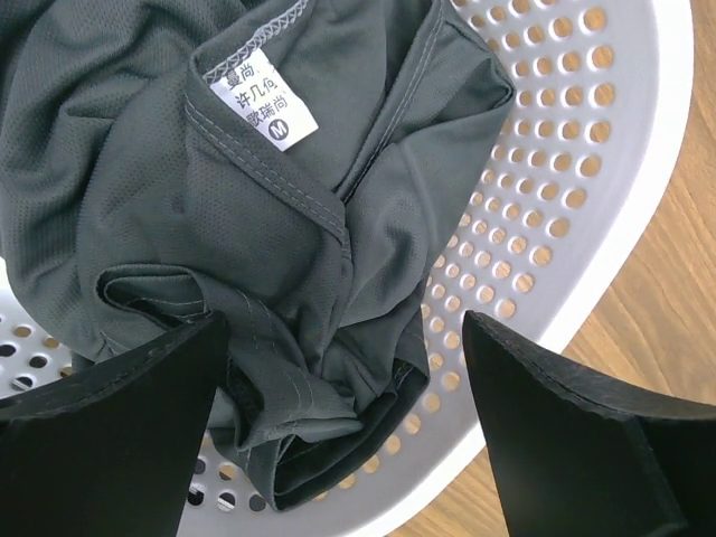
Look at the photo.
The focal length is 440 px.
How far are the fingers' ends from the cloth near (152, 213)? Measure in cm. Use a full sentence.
The distance separating the cloth near (152, 213) from the fingertips is 7.1 cm.
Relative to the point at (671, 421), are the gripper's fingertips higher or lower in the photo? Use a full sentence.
The gripper's fingertips are higher in the photo.
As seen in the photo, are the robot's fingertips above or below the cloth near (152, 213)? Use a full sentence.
In the photo, the robot's fingertips are below the cloth near (152, 213).
